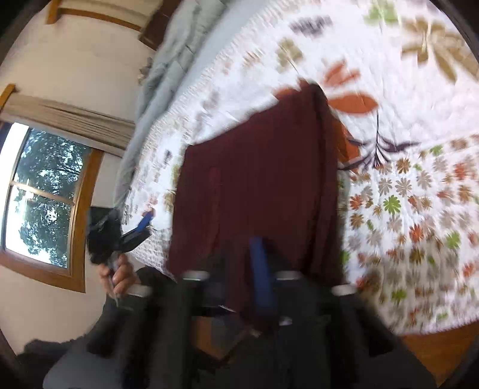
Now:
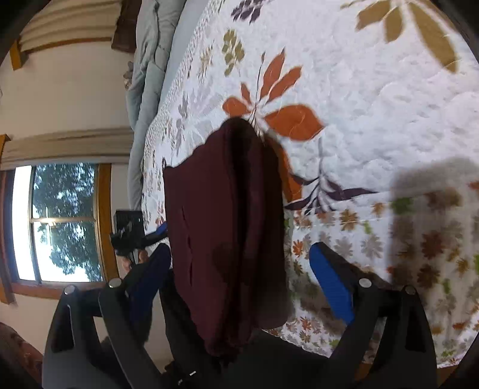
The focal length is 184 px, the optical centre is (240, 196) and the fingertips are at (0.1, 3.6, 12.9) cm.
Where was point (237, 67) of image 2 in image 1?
[293, 66]
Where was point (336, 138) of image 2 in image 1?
[389, 112]
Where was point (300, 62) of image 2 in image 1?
[358, 67]
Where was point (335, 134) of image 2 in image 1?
[388, 110]
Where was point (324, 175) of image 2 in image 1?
[381, 136]
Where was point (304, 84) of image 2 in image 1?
[362, 80]
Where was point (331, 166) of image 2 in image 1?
[386, 129]
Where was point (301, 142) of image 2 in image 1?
[360, 115]
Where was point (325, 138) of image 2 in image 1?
[381, 112]
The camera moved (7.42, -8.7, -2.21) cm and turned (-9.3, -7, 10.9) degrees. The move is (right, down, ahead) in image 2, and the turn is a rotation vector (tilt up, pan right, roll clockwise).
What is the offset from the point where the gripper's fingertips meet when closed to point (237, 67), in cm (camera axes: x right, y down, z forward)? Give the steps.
Same point in image 1: (293, 66)
Lens distortion: too large to triangulate
Estimated depth ≈ 21.6 cm
Right of the camera ≈ -0.5 cm
Down from the camera ≈ -18.4 cm
From the fingertips = (right, down, depth) - fingertips = (-0.5, -18.4, 21.6) - (0.1, 3.6, 12.9) = (-0.6, -22.0, 8.7) cm
Between the fingers? no
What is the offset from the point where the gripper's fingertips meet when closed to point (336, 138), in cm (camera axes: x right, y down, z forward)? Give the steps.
Same point in image 1: (389, 112)
Lens distortion: too large to triangulate
Estimated depth ≈ 11.2 cm
Right of the camera ≈ 6.7 cm
Down from the camera ≈ -4.0 cm
From the fingertips = (right, down, depth) - fingertips = (6.7, -4.0, 11.2) - (0.1, 3.6, 12.9) = (6.6, -7.6, -1.7) cm
Between the fingers? no
